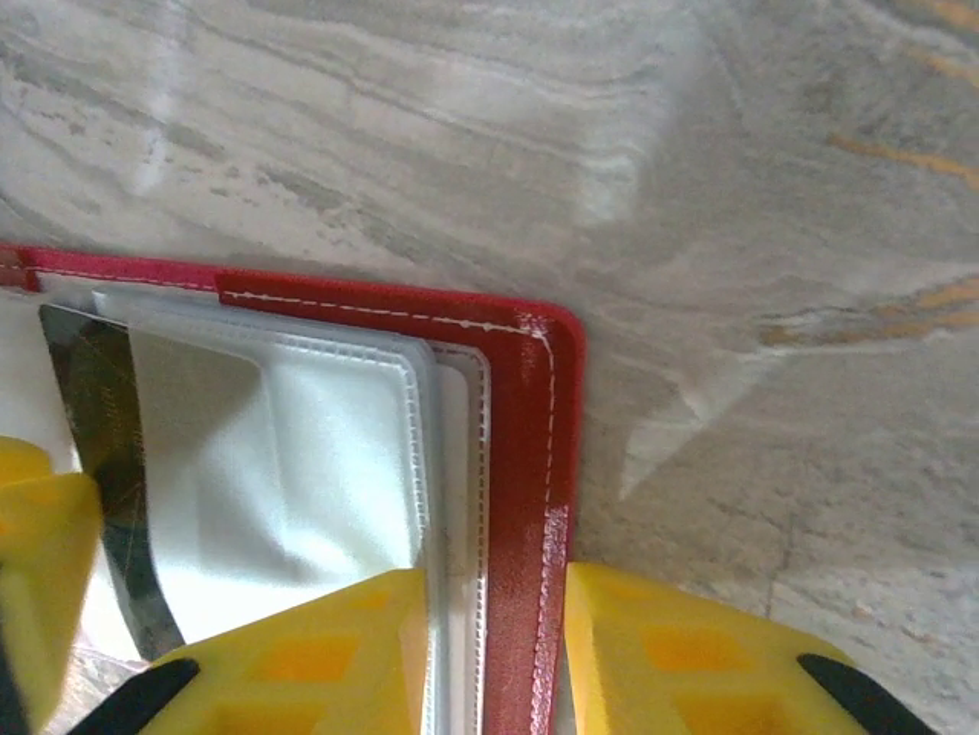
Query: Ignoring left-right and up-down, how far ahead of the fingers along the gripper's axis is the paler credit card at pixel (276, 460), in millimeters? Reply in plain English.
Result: The forward offset of the paler credit card at pixel (276, 460) from the gripper's fingertips along the approach axis is 12 millimeters.
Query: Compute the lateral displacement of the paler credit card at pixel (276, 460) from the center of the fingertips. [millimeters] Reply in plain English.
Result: I need to move sideways to line up with the paler credit card at pixel (276, 460), and the move is 36 millimeters to the left.
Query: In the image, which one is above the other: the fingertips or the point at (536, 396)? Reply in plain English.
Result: The point at (536, 396) appears above the fingertips in the image.
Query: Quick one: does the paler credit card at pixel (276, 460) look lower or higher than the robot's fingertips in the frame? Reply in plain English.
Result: In the frame, the paler credit card at pixel (276, 460) appears higher than the robot's fingertips.
